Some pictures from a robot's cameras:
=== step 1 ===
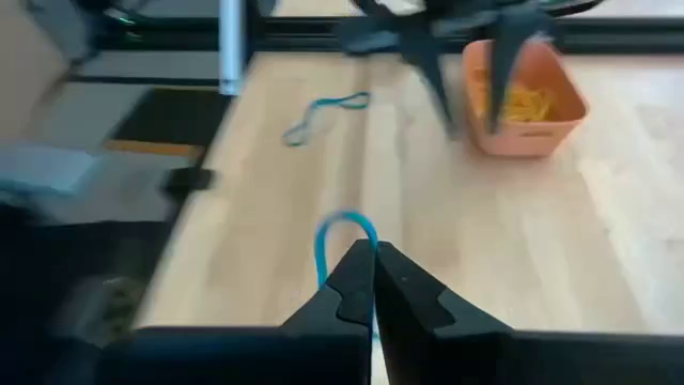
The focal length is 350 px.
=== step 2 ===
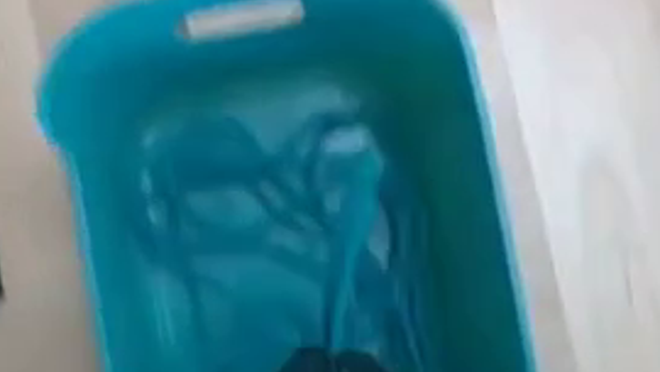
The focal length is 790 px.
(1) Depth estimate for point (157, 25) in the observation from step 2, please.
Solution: 7.8 in.
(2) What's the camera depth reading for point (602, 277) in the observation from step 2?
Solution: 9.7 in.
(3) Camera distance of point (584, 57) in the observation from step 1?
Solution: 19.6 in.
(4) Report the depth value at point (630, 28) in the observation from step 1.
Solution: 20.2 in.
